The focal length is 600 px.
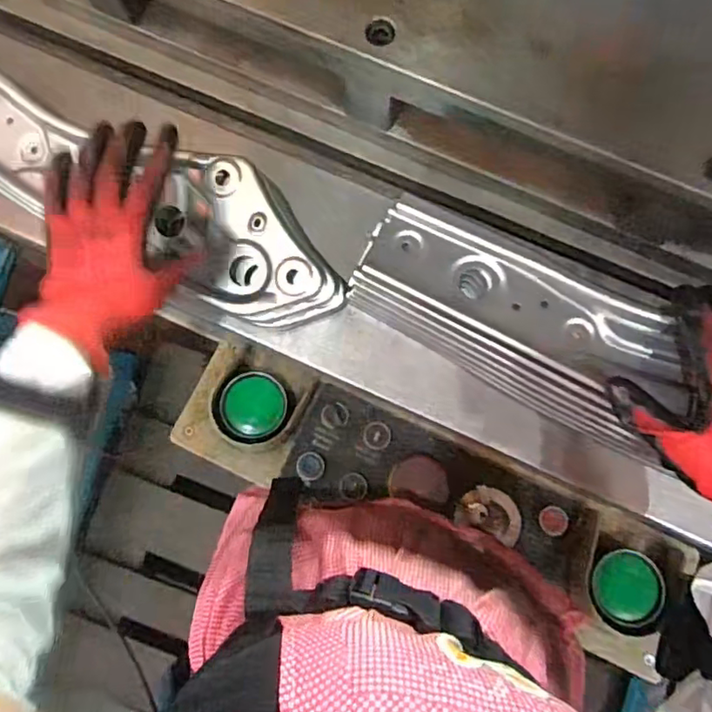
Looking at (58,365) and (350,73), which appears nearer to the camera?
(58,365)

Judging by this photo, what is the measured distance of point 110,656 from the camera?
4.554 ft

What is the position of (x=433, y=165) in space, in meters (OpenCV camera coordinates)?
(0.067, -0.166, 0.524)

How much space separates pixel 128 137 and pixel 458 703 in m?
0.419

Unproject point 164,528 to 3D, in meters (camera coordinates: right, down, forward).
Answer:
(-0.483, 0.434, 1.477)

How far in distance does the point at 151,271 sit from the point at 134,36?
0.257 m

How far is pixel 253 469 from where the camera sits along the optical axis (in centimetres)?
64.3

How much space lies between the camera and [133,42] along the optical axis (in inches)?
20.96

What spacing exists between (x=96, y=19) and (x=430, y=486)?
540 millimetres

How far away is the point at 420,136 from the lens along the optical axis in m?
0.504

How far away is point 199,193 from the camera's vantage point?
48.6 centimetres

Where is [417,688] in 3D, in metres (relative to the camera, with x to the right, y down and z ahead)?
(0.026, 0.144, 0.260)

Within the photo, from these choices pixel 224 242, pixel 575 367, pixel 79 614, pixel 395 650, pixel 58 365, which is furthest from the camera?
pixel 79 614

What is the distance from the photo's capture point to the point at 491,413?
0.522 m

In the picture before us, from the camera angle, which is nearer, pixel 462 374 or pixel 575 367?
pixel 575 367

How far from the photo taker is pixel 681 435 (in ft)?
1.275

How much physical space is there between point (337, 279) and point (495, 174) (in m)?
0.161

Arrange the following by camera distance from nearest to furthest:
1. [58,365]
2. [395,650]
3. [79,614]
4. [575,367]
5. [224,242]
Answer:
[395,650]
[58,365]
[575,367]
[224,242]
[79,614]

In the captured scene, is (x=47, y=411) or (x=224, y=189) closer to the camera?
(x=47, y=411)

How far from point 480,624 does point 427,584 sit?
0.041m

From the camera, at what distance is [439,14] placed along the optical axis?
0.425 meters

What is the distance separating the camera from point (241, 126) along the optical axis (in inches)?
22.86

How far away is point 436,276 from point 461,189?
0.361 ft
